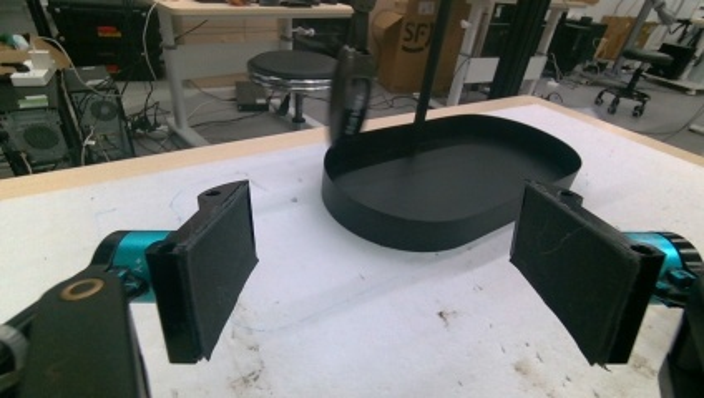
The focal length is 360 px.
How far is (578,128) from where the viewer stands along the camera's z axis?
21.81 inches

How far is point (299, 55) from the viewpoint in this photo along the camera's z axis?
4.050ft

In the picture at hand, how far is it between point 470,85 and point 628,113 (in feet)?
5.108

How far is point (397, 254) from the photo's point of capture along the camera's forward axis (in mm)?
269

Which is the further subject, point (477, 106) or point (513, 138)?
point (477, 106)

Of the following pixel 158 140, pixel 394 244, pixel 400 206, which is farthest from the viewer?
pixel 158 140

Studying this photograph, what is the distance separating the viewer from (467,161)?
41.2cm

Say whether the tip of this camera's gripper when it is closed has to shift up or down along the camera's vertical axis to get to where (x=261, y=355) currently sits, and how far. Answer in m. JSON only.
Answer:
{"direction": "down", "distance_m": 0.076}

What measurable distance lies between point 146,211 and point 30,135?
1151 mm

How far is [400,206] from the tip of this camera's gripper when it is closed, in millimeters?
211

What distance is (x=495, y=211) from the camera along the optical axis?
11.32 inches

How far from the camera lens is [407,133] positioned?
1.333 feet

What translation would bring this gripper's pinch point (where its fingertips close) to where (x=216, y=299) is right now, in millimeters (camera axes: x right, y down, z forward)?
(-39, 15, -35)

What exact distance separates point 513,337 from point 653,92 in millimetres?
4703

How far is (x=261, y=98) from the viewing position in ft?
7.049

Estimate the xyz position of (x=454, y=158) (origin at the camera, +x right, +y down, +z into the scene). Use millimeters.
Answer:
(117, -47, 416)

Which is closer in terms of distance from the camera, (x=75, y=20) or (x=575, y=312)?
(x=575, y=312)

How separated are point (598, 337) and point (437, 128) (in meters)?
0.384

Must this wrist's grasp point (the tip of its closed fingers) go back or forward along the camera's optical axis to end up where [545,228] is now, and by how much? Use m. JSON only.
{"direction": "back", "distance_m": 0.021}

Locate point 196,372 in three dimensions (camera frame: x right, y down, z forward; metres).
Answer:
(-0.078, 0.087, 0.180)

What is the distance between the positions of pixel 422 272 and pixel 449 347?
59 mm

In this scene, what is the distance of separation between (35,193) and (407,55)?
105.61 inches

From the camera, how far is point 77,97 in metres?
1.249

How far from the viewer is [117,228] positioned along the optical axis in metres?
0.261

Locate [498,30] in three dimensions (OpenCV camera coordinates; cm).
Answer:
(106.9, -123.1, 261.3)

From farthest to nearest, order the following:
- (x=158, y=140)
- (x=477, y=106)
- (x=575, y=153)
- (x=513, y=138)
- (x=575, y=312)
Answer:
(x=158, y=140)
(x=477, y=106)
(x=513, y=138)
(x=575, y=153)
(x=575, y=312)

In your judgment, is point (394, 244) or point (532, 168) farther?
point (532, 168)
